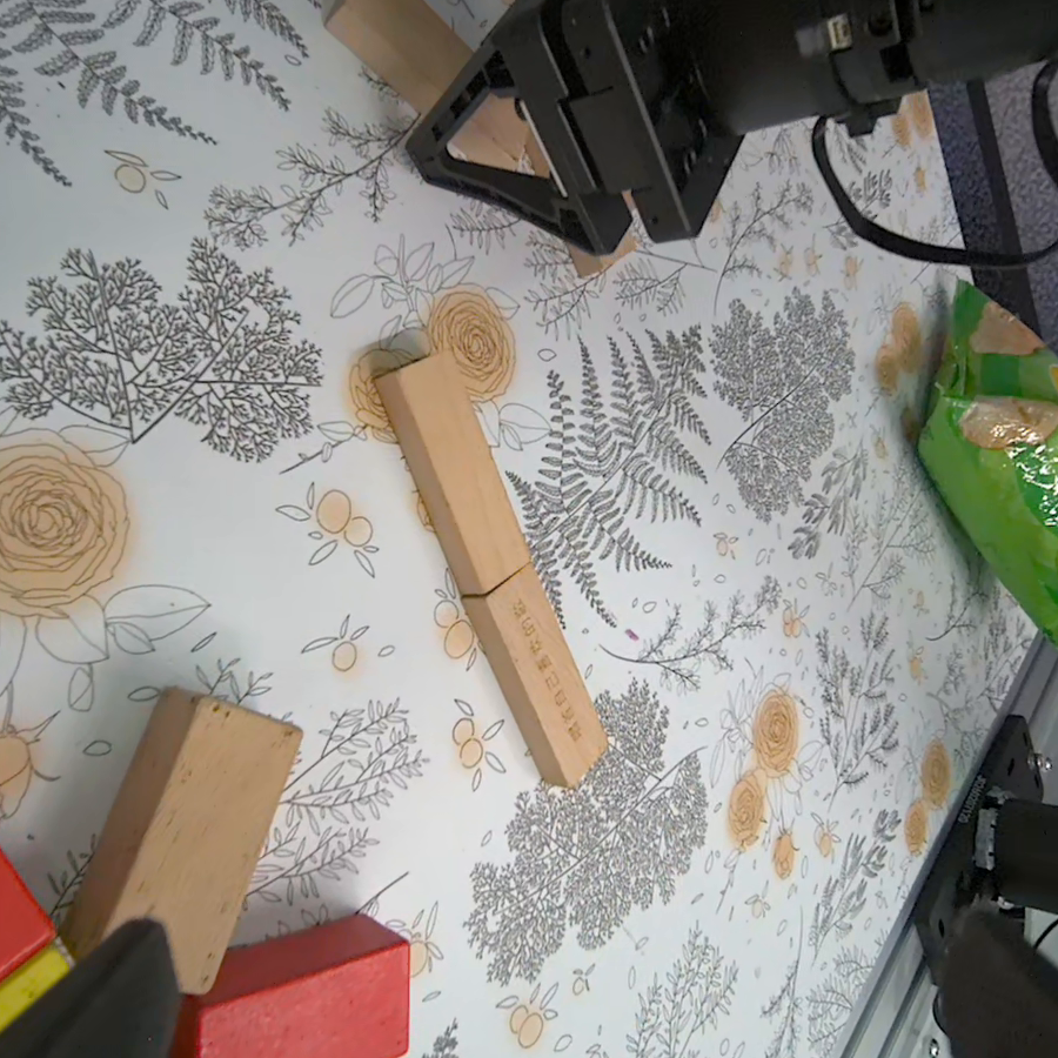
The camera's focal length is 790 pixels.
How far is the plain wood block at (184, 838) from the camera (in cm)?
19.1
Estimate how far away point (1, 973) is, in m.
0.160
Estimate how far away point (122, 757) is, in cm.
20.3
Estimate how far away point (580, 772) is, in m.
0.287
